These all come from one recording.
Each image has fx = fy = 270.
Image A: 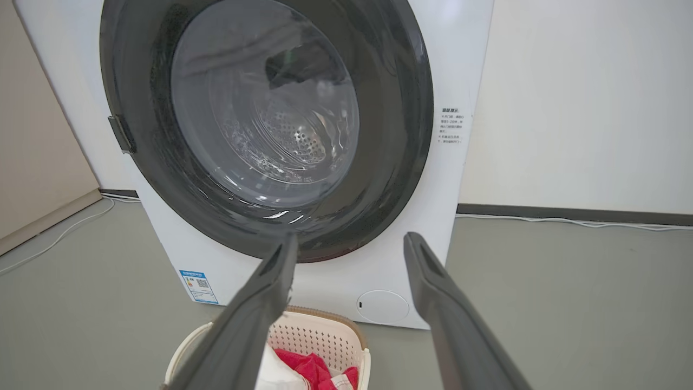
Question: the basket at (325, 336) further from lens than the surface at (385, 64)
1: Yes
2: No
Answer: 1

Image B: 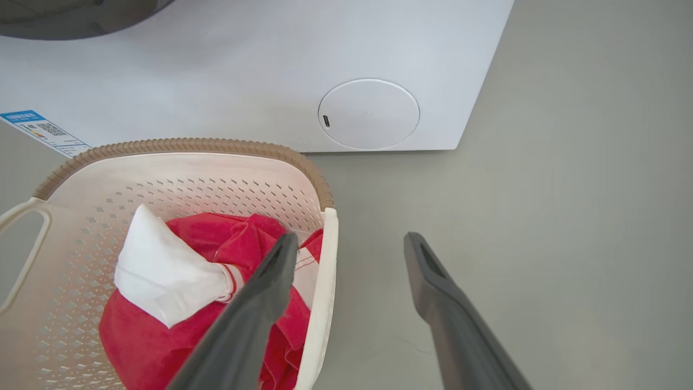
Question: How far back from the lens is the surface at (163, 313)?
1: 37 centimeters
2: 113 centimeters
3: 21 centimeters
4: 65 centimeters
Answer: 3

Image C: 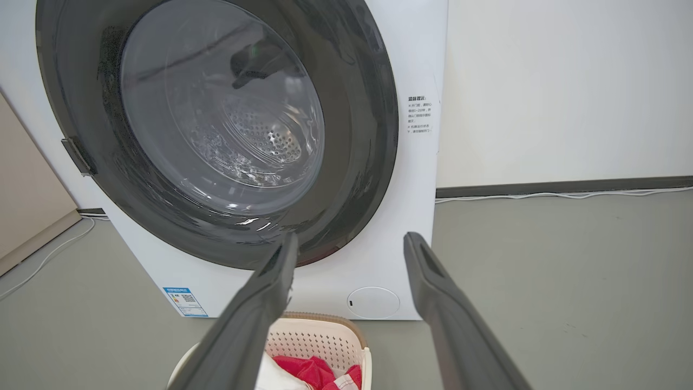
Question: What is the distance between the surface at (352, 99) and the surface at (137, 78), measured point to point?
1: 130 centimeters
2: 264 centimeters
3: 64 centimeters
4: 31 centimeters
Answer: 4

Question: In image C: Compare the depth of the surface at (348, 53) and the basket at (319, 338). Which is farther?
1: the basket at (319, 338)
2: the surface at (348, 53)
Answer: 1

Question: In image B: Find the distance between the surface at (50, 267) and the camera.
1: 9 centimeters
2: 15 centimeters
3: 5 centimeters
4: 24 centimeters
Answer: 4

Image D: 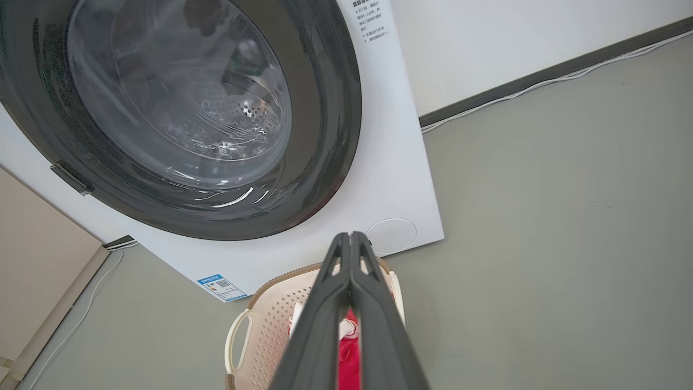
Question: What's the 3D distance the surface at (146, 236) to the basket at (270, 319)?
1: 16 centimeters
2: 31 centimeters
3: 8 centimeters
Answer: 2

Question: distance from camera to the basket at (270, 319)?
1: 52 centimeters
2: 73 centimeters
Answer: 1

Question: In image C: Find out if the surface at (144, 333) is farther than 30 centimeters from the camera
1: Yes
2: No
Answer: 1

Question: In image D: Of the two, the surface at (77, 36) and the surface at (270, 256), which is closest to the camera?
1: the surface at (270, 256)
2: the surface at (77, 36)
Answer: 2

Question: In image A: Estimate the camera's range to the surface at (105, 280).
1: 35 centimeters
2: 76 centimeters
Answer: 2

